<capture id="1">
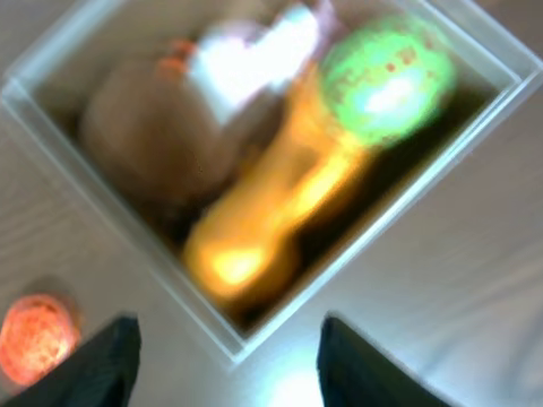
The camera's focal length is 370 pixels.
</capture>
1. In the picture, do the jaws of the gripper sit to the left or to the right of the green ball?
Left
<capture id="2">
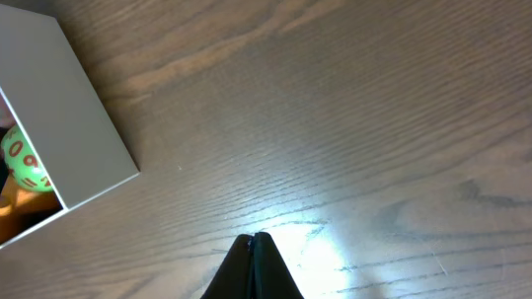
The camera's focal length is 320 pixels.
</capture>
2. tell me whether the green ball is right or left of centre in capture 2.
Left
